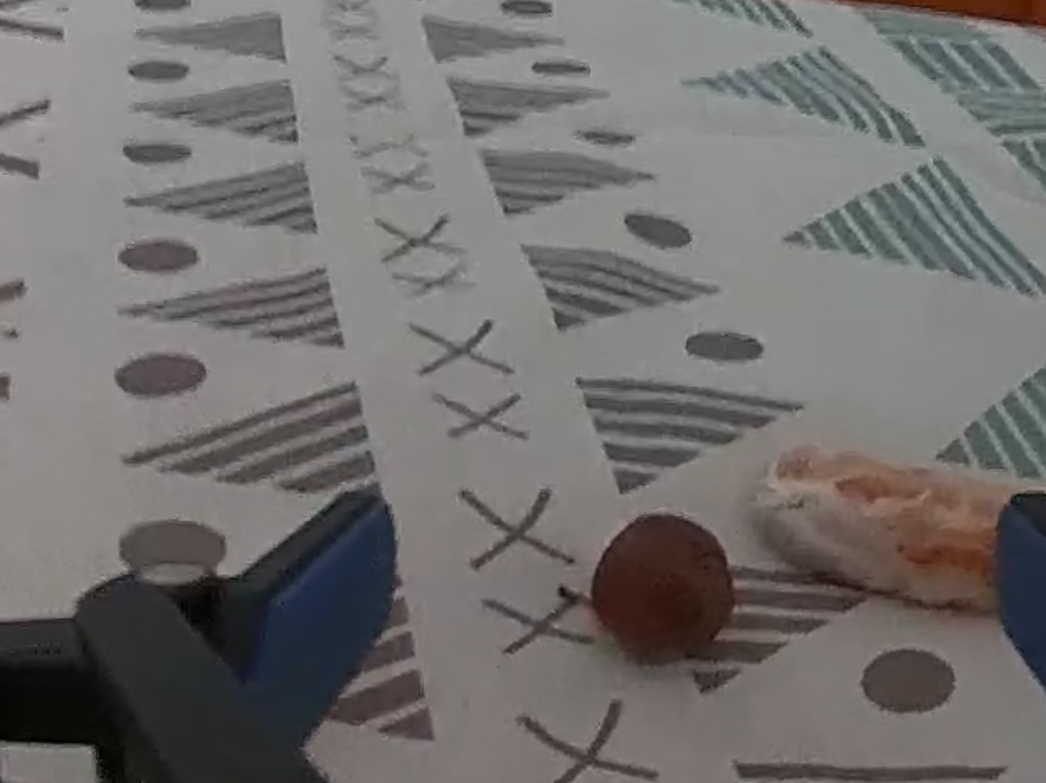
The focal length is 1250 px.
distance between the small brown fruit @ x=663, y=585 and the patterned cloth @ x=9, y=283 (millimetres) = 158
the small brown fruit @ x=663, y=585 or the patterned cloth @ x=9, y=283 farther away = patterned cloth
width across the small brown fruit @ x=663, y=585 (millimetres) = 24
